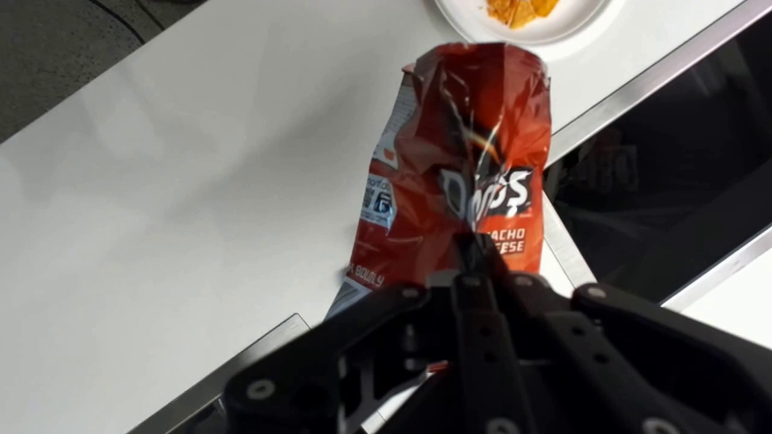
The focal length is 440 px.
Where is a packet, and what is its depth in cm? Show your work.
Location: (416, 234)
Edges: (369, 166), (541, 214)
Span in the image = √((541 - 369)² + (214 - 166)²) = 179 px
True span ≈ 7.2 cm
Depth = focal length × true span / span in the image = 440 × 7.2 / 179 = 17.7 cm
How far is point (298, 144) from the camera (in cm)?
30.3
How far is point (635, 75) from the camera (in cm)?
32.5
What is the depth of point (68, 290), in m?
0.301
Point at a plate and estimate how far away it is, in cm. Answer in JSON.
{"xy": [588, 24], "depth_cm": 30.4}
